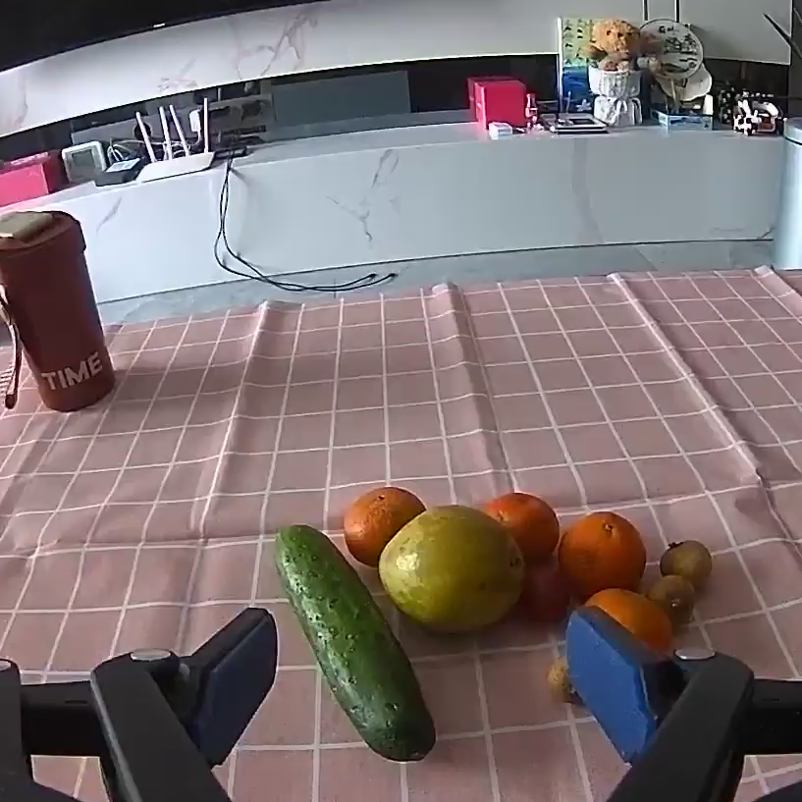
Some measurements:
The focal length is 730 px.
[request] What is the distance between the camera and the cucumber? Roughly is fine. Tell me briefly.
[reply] Estimated at 0.30 metres.
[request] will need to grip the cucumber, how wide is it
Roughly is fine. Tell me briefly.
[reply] roughly 0.04 metres
